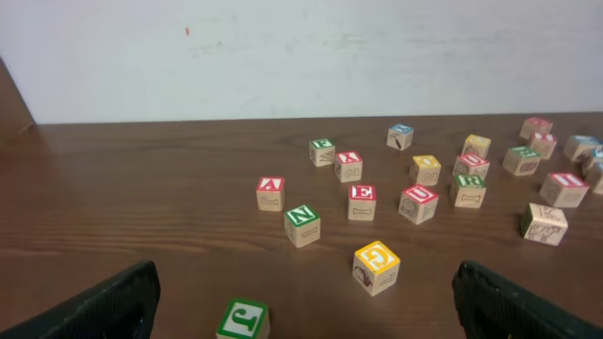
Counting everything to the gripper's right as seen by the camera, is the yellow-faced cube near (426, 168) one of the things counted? yes
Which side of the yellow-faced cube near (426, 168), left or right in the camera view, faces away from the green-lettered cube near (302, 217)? right
